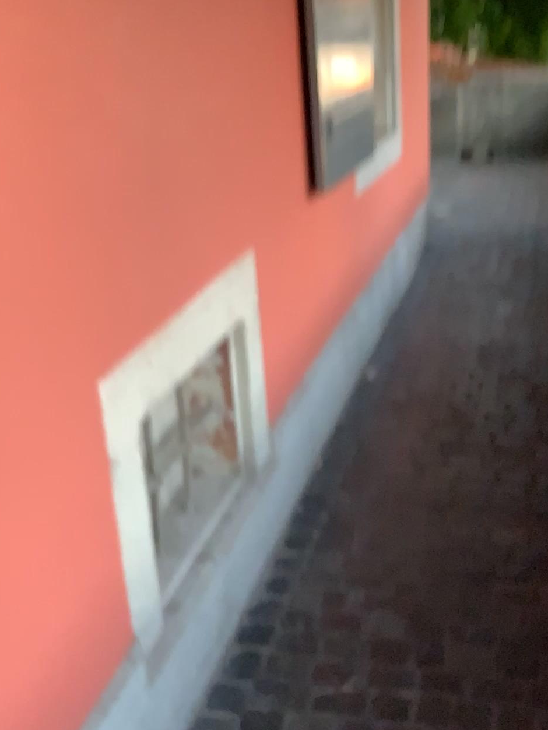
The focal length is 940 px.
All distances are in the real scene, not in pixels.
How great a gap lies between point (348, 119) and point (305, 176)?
0.44m

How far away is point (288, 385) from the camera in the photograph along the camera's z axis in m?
2.82

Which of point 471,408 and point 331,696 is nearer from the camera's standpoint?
point 331,696

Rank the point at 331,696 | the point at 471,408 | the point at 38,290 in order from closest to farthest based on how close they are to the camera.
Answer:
the point at 38,290, the point at 331,696, the point at 471,408

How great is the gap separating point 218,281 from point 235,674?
84 cm

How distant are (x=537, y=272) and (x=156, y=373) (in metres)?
3.19

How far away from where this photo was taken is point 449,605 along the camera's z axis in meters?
2.15

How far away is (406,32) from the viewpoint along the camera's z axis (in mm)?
4667

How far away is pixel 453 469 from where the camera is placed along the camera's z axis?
2760mm

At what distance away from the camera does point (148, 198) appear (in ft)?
5.62

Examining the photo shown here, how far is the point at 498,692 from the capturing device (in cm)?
187

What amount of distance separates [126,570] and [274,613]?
626 millimetres

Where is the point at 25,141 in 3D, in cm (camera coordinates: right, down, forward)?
(-33, -30, 129)

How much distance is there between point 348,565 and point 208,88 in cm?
118

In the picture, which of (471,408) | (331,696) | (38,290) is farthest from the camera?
(471,408)

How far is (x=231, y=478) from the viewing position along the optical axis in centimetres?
238

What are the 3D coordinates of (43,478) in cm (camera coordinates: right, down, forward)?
(-33, 16, 137)

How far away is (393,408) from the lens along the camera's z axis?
322cm

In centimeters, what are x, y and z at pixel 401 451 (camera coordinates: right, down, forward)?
(40, 27, 290)

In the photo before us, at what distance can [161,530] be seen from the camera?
1962 mm

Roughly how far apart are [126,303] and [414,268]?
333 cm

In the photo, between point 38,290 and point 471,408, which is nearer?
point 38,290
